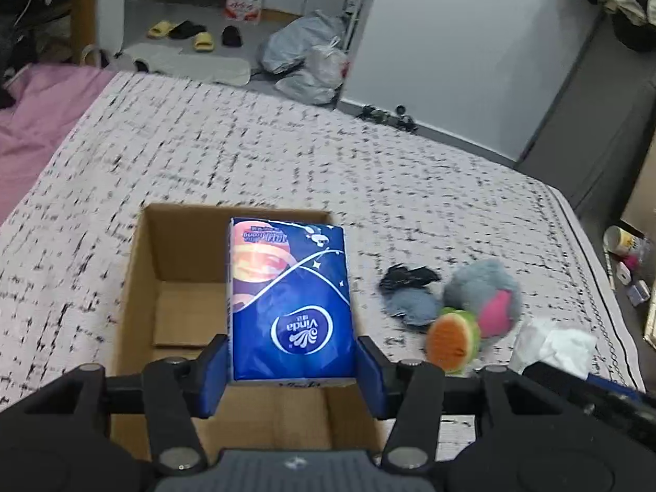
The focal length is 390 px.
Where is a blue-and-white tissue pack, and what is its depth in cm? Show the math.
Location: (289, 321)
Edge pixels: (228, 301), (349, 299)
Size in the image = √((349 − 228)² + (301 − 299)²) = 121 px
Physical size ≈ 4.7 cm
Distance from the camera = focal length × physical size ÷ size in the image = 390 × 4.7 ÷ 121 = 15.1 cm
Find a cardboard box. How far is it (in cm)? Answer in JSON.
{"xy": [175, 281], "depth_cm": 35.2}
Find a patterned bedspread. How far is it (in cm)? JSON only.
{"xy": [36, 307], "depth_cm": 30.1}
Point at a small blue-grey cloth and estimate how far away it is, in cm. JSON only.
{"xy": [417, 307], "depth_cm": 37.9}
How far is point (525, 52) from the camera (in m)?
1.252
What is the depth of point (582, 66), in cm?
116.7
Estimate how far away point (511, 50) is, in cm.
126.3
